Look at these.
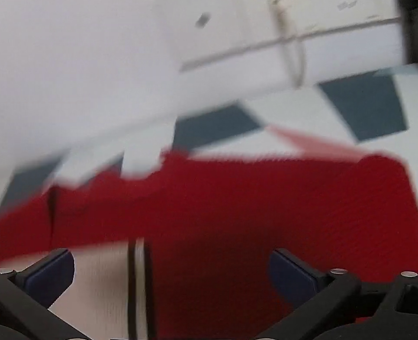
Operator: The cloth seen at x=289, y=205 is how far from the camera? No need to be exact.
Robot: About 24 cm.
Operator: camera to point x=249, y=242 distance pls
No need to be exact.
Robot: About 22 cm.
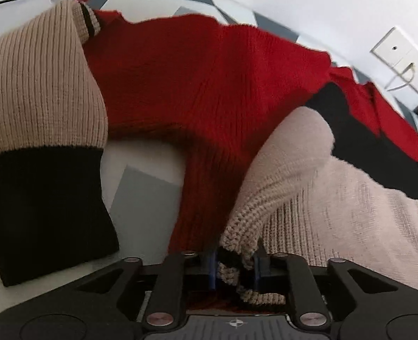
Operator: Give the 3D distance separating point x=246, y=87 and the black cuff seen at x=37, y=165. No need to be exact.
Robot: About 20 cm.
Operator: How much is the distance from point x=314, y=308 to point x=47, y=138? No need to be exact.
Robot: About 18 cm.
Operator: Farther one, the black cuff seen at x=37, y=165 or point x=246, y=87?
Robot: Point x=246, y=87.
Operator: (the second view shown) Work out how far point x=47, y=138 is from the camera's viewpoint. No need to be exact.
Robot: About 15 cm.
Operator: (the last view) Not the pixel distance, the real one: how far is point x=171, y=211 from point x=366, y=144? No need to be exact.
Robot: About 29 cm.
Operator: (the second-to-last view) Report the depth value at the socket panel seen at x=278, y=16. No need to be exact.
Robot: About 32 cm.
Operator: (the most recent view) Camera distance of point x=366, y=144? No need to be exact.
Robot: About 32 cm.
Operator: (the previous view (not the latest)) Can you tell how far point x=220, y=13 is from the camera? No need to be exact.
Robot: About 32 cm.
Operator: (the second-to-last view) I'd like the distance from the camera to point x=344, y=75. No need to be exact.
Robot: About 37 cm.
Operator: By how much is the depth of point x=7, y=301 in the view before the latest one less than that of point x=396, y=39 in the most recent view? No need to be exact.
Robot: 37 cm.
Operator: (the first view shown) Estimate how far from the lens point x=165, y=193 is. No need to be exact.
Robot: About 29 cm.
